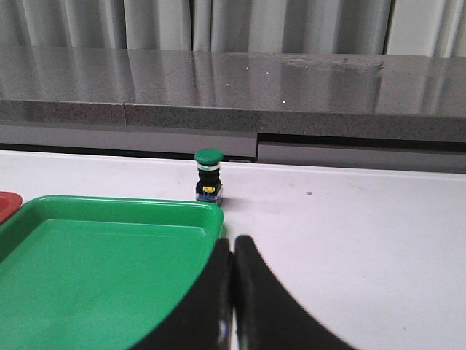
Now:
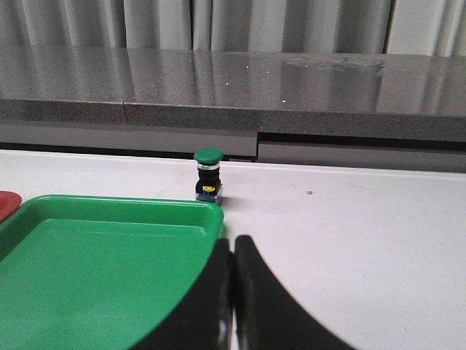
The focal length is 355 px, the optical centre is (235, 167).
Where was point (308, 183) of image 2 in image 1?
[308, 183]
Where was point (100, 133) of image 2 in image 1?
[100, 134]
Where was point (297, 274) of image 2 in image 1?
[297, 274]
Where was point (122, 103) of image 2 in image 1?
[123, 103]
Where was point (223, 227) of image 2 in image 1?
[223, 228]
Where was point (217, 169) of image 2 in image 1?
[217, 170]
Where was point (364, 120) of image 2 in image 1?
[364, 121]
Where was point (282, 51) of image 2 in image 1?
[282, 52]
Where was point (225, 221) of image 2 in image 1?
[225, 221]
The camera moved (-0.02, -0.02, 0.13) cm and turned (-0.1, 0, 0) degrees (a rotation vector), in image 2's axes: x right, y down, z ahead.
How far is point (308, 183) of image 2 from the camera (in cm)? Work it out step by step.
Match in image 1: (308, 183)
Lens distortion: small
Without the rotation = (308, 183) rotated by (0.1, 0, 0) degrees = (308, 182)
Shift in y = 182 - 183 = -1 px, too small to triangulate
Estimated depth ~ 54.0 cm
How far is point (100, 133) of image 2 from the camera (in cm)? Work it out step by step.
Match in image 1: (100, 134)
Lens distortion: small
Without the rotation = (100, 134) rotated by (0.1, 0, 0) degrees = (100, 133)
Shift in x = 100 - 100 = 0 px, too small to triangulate
Estimated depth ~ 63.6 cm
